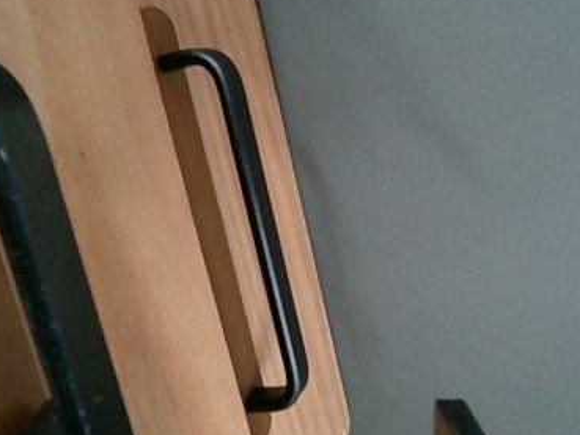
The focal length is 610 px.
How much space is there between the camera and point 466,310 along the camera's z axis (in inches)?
14.81

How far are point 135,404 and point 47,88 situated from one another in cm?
9.7

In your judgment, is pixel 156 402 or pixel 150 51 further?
pixel 150 51

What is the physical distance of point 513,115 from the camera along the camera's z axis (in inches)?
13.21

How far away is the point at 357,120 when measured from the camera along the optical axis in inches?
14.44

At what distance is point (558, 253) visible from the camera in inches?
13.69

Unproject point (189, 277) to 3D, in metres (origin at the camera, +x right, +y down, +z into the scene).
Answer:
(-0.037, 0.022, 0.225)

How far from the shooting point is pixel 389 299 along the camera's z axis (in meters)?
0.39

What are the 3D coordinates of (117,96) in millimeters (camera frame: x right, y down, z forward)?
(-58, -41, 202)

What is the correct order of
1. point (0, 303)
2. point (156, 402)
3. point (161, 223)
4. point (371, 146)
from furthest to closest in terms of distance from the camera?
point (371, 146), point (161, 223), point (156, 402), point (0, 303)

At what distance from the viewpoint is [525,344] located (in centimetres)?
36.9

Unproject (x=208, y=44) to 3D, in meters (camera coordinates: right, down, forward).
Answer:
(-0.040, -0.085, 0.295)

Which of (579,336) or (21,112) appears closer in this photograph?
(21,112)

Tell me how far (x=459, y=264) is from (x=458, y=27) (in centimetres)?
13.9

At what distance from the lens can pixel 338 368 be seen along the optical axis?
16.47 inches

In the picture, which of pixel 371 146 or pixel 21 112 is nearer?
pixel 21 112

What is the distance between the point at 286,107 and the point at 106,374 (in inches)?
10.93

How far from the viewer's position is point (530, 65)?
325 millimetres

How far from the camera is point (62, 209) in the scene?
120mm

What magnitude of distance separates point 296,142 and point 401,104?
0.07 m

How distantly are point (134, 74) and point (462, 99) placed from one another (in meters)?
0.20

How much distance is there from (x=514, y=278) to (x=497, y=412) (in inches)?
3.62

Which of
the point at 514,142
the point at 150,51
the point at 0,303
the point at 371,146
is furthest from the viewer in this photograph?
the point at 371,146
